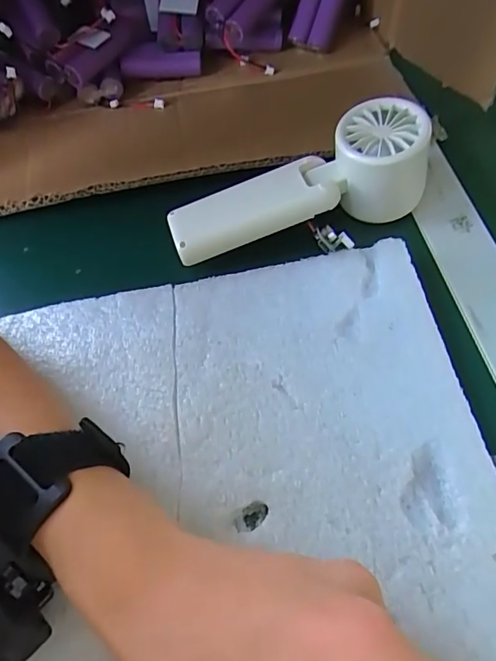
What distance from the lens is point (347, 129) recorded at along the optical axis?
29.2cm

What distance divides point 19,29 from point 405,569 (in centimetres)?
43.9

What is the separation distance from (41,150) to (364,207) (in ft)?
0.812

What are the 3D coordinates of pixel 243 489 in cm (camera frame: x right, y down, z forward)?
(-0.2, 7.6, 23.3)

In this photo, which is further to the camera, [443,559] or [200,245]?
[200,245]

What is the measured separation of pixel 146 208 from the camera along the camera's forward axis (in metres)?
0.338

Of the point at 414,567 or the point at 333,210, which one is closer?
the point at 414,567

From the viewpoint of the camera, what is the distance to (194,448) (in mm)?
243

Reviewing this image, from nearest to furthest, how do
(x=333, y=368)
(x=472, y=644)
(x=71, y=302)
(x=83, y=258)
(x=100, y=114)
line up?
(x=472, y=644), (x=333, y=368), (x=71, y=302), (x=83, y=258), (x=100, y=114)

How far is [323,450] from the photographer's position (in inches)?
9.46

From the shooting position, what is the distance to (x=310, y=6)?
405 mm

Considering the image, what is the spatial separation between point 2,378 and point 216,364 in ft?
0.342

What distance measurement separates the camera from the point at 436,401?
0.247 m

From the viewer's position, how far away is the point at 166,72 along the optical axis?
0.404 metres

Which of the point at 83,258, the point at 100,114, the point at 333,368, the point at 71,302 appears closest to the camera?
the point at 333,368

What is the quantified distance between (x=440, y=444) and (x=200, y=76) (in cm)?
34.5

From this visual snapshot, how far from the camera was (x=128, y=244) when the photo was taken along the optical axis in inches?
12.96

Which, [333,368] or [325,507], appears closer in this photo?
[325,507]

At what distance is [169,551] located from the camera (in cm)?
16.6

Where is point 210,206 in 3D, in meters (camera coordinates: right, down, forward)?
(-0.024, -0.079, 0.313)

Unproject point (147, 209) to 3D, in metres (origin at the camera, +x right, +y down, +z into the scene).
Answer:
(-0.069, -0.083, 0.337)

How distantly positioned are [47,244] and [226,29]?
8.74 inches

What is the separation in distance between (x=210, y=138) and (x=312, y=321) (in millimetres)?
238
